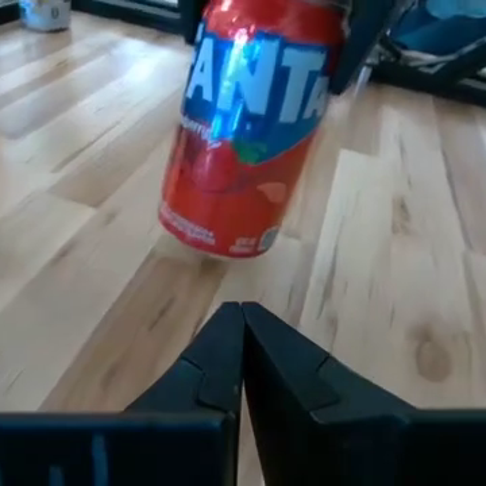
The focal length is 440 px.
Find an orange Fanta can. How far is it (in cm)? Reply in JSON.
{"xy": [243, 128], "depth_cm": 17.8}
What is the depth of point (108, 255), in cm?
23.8
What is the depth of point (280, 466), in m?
0.073
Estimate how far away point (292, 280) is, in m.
0.242
